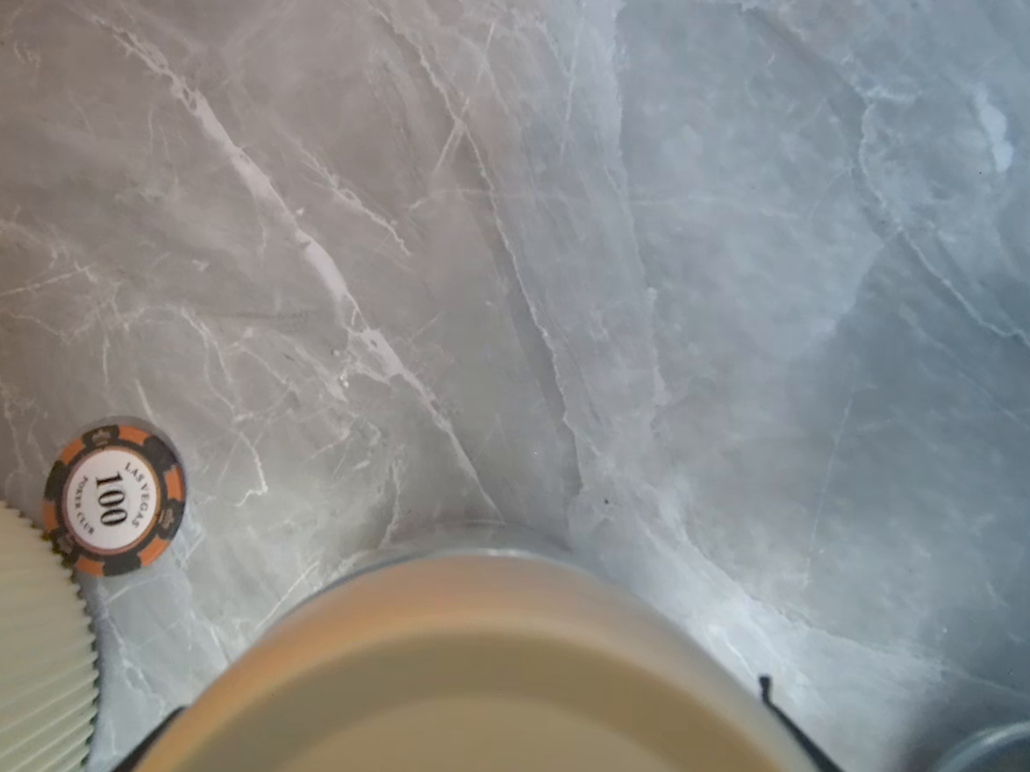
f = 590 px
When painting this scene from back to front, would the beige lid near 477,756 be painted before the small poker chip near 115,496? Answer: No
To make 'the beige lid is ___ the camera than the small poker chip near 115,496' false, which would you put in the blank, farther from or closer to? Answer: Farther from
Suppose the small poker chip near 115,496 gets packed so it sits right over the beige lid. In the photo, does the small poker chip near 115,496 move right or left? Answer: Right
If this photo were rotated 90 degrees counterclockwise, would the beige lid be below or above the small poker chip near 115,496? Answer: Above
